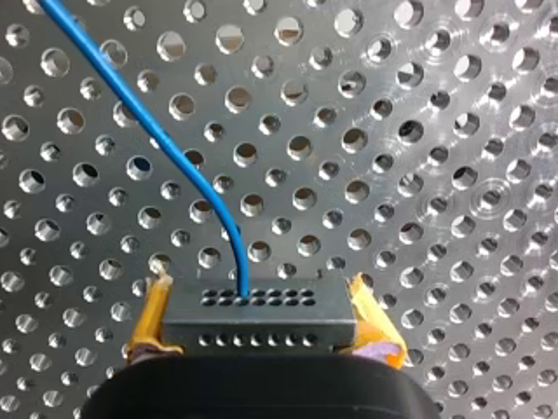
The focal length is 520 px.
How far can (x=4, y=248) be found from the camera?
0.661 ft

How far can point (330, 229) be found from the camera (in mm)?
208

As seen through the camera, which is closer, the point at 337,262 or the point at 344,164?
the point at 344,164

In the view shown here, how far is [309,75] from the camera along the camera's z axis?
0.186 meters

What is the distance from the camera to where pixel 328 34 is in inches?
7.13

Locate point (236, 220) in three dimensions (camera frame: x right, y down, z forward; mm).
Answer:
(-17, 4, 204)

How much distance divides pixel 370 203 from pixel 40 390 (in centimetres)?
16.5

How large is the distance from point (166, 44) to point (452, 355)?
17.7 centimetres

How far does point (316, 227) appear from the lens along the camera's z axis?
207 mm

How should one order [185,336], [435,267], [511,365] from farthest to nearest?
1. [511,365]
2. [435,267]
3. [185,336]

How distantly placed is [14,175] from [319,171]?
4.48 inches

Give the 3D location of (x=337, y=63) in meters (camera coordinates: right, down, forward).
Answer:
(0.020, -0.050, 0.185)

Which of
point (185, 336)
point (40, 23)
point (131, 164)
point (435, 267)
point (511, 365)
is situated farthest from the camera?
point (511, 365)

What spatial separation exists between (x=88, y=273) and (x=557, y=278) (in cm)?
19.2

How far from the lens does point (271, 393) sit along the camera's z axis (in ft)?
0.251

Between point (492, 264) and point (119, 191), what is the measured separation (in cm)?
15.2

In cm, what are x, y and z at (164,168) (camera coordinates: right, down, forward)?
(-4.3, -1.5, 19.4)

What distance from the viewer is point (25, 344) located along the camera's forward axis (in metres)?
0.218

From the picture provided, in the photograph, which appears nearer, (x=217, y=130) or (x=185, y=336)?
(x=185, y=336)

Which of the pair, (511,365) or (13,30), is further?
(511,365)

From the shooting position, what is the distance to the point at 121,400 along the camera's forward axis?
7.8 centimetres

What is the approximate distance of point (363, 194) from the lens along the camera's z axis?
8.13 inches

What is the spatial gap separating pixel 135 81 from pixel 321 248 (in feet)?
0.312
